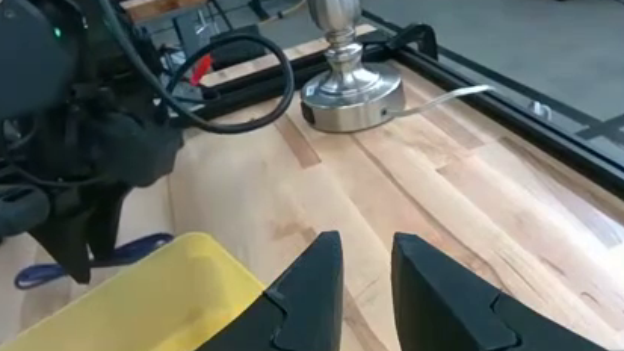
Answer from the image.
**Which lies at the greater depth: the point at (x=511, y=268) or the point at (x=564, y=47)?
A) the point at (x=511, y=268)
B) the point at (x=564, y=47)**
B

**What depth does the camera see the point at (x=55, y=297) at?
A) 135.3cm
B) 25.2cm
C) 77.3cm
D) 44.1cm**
D

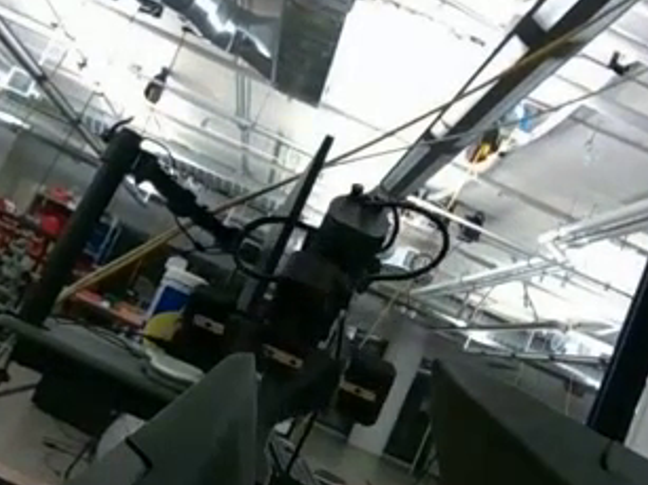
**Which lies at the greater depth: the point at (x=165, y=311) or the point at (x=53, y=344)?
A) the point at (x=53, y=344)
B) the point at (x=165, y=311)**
B

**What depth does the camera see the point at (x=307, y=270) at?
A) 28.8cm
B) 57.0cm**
B

